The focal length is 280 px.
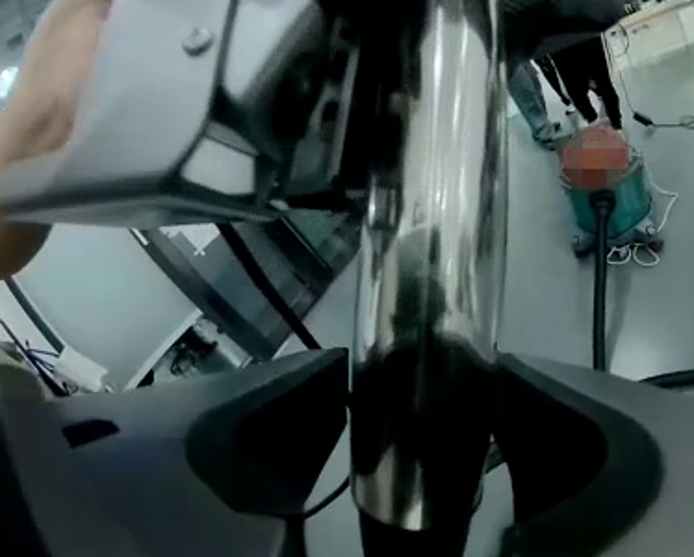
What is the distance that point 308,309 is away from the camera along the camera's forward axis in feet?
8.527

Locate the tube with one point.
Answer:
[424, 312]

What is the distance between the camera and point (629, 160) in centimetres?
58.3

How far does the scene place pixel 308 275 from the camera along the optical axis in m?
2.603

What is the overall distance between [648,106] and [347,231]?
112.91 inches

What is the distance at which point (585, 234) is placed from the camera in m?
0.847

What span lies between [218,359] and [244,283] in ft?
2.054

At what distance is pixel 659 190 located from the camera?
2.383 ft

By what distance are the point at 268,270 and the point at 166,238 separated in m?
0.827

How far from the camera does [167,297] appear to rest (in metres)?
2.031

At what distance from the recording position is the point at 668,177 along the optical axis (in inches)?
27.92

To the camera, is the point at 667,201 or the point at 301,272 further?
the point at 301,272

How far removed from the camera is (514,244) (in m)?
1.307

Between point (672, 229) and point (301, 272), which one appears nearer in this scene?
point (672, 229)

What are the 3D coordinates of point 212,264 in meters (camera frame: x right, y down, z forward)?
(-1.040, -0.081, 2.183)

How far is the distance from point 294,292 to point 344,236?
740 millimetres

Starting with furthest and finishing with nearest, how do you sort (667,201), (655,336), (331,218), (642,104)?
(331,218)
(642,104)
(667,201)
(655,336)

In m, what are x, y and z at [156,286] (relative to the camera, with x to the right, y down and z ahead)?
(-1.392, 0.105, 1.993)
